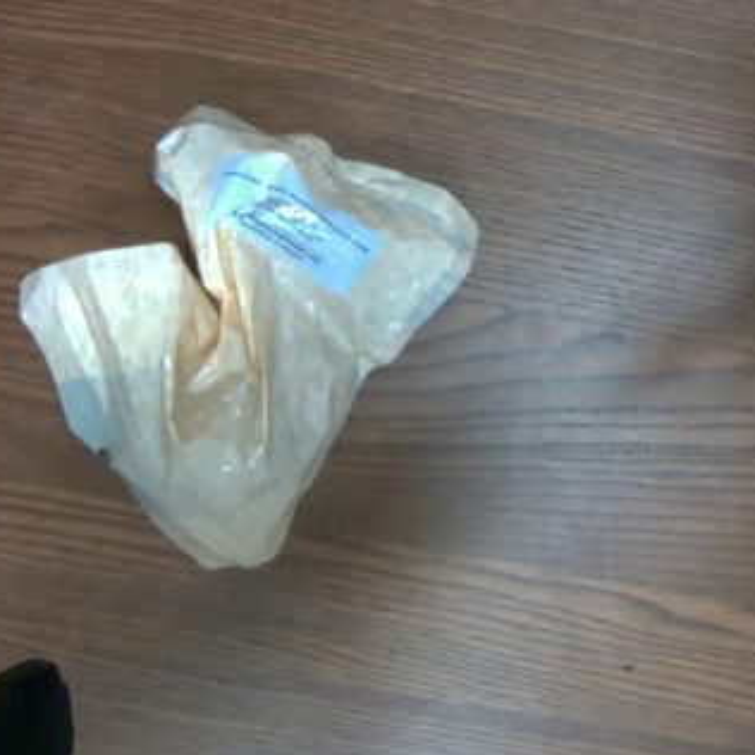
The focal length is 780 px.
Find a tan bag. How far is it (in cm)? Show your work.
Location: (209, 371)
Edges: (115, 468), (330, 152)
Apparent span = √((330 - 115)² + (468 - 152)²) = 382 px
Actual span ≈ 15.9 cm
Depth = focal length · actual span / apparent span = 780 · 15.9 / 382 = 32.5 cm
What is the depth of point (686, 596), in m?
0.385
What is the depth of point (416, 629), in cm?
37.9
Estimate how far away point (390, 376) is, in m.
0.370
